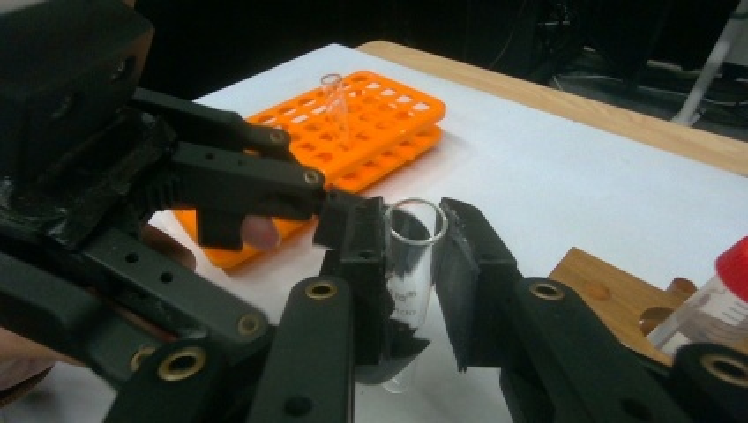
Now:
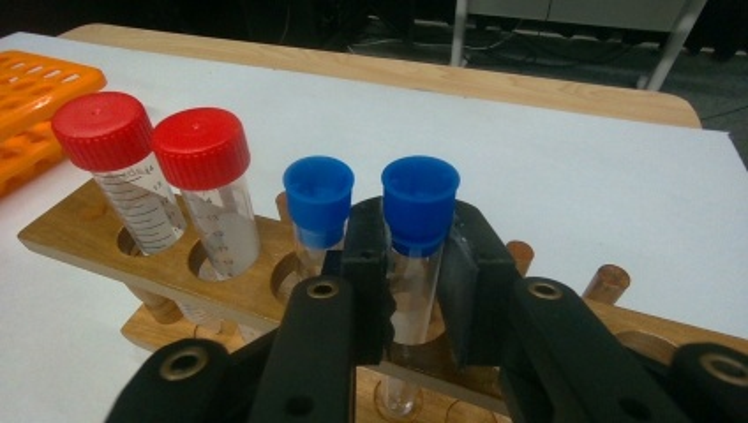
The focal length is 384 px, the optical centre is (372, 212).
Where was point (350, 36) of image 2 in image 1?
[558, 65]
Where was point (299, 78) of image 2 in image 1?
[605, 138]
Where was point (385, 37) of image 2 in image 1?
[598, 73]
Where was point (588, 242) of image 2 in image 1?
out of view
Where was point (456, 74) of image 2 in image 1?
out of view
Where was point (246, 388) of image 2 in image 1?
on the gripper
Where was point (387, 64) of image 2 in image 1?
[696, 136]
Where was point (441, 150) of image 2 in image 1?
out of view
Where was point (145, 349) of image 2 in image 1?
hidden
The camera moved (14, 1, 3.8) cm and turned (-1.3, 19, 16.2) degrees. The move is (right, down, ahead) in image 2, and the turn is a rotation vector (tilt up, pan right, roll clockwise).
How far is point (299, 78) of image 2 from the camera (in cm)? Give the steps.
Match in image 1: (605, 138)
Lens distortion: small
Without the rotation = (605, 138) rotated by (1.3, -19, -16.2) degrees = (431, 100)
Parallax in x = 431 − 299 = 132 px
Pixels from centre = 431 − 372 = 59 px
Depth = (focal length × move right − pixels from centre × move ahead) ÷ parallax = (384 × 14 − 59 × 3.8) ÷ 132 = (5376 − 224.2) ÷ 132 = 5151.8 ÷ 132 = 39.0 cm
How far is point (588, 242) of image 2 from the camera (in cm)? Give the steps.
Match in image 1: out of view, so can't triangulate
Depth ≈ 22.4 cm
